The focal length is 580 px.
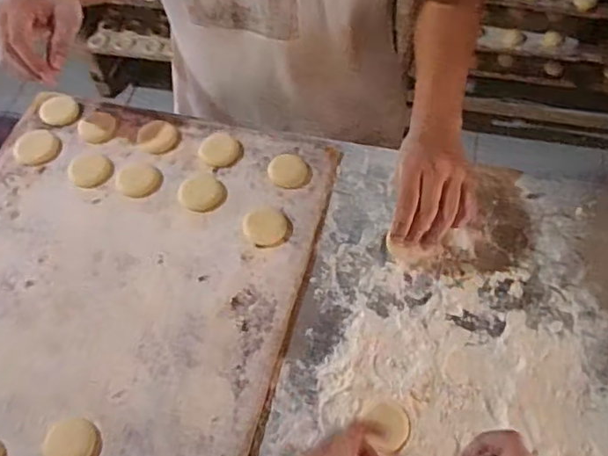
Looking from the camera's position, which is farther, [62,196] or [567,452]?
[62,196]

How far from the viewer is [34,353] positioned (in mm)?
621

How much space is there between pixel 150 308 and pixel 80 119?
0.301 metres

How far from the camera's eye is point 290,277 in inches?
26.06

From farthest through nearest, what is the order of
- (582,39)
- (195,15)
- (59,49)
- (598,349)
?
(582,39), (195,15), (59,49), (598,349)

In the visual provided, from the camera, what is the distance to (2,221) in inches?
28.32

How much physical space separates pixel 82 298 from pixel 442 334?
1.305 feet

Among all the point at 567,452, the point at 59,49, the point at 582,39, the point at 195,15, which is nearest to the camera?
the point at 567,452

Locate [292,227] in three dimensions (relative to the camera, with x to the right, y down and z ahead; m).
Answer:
(-0.012, 0.000, 0.690)

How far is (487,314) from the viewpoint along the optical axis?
62.6 cm

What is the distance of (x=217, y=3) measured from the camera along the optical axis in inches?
28.57

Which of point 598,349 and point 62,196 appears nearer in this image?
point 598,349

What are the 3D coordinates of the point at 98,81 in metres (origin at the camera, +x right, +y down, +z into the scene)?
(-0.714, -0.511, 2.106)

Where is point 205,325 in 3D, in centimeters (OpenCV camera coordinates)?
(-10.6, 10.7, 63.8)

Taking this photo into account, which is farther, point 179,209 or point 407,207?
point 179,209

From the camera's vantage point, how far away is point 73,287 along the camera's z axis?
66.6 centimetres

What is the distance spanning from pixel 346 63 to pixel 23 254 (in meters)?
0.458

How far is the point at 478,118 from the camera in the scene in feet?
6.255

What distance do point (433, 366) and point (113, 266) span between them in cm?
37.4

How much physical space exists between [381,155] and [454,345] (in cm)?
26.5

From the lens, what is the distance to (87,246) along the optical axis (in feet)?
2.277

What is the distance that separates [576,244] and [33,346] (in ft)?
2.010

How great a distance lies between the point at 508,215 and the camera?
688 millimetres
